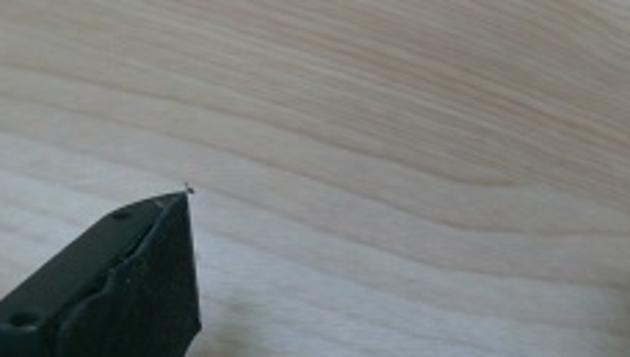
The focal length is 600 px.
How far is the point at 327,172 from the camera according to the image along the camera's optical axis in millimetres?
123

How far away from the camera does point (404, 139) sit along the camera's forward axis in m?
0.12

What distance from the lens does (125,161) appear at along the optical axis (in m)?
0.13

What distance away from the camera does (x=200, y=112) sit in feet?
0.44

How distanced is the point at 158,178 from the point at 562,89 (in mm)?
89

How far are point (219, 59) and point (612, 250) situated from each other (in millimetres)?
94

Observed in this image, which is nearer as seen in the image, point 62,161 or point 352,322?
point 352,322

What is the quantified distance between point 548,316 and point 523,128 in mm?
41

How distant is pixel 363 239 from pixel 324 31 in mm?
54

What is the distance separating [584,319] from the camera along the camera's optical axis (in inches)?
4.08

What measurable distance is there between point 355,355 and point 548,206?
0.157 feet

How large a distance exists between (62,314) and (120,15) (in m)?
0.10

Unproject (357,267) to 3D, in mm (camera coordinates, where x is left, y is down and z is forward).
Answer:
(-8, 17, 113)

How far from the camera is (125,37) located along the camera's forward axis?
0.482 feet

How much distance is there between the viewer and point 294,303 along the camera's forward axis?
11.1 centimetres

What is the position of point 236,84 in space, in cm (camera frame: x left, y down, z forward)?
(1.7, -2.1, 13.8)

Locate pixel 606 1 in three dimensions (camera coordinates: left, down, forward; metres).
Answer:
(-0.072, -0.044, 0.140)

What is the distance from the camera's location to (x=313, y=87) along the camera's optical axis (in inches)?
5.31

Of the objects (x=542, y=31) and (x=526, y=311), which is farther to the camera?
(x=542, y=31)

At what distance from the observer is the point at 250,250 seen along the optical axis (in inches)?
4.63
